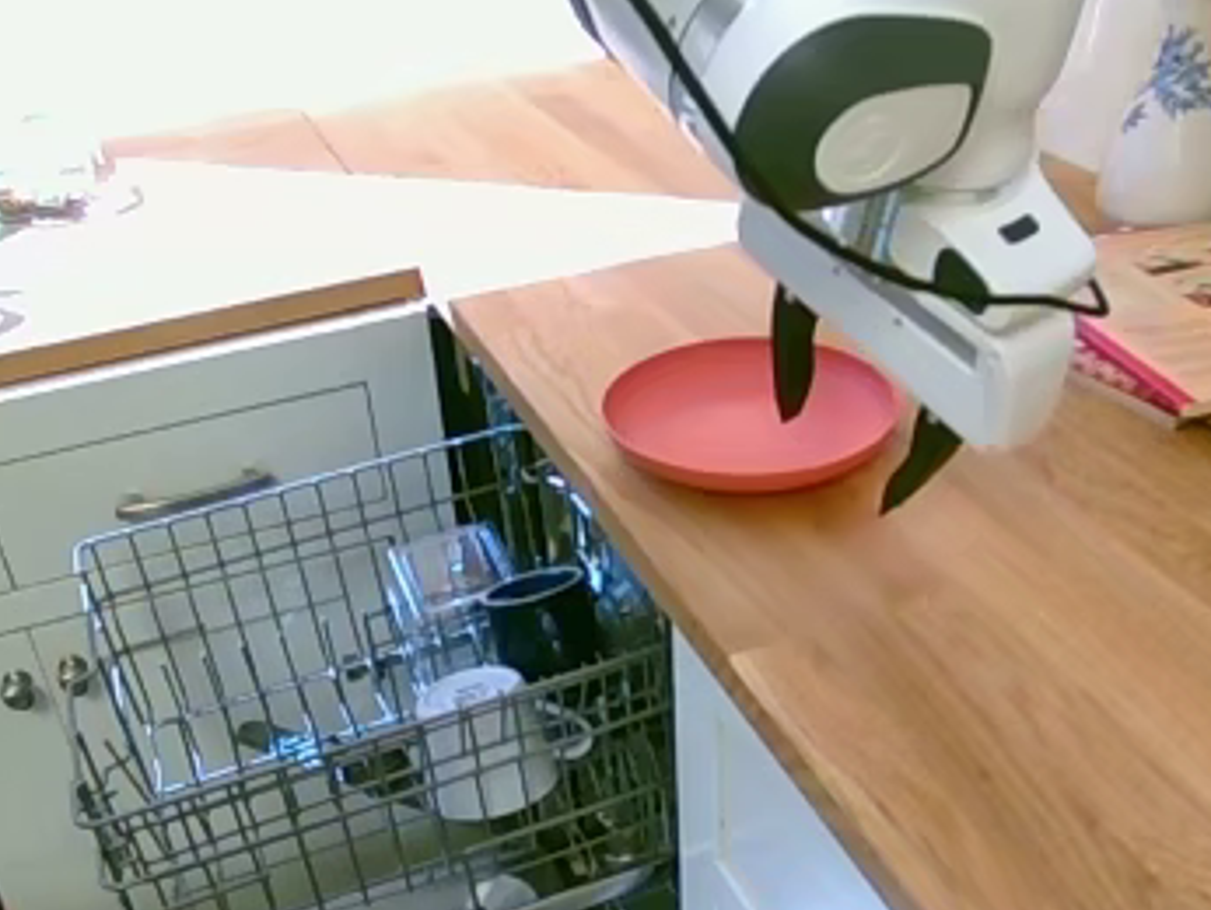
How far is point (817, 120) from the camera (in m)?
0.494
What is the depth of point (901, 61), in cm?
48.8
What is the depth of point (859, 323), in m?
0.682
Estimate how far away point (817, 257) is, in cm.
68.7
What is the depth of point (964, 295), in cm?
59.2
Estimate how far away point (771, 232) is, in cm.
70.8
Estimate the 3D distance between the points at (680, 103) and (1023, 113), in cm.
15.0
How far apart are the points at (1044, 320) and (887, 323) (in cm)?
8.4
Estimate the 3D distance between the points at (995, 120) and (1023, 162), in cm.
3.9
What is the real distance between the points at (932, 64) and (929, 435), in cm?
23.0
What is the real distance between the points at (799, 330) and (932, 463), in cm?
10.2
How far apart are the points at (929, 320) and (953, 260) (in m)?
0.058
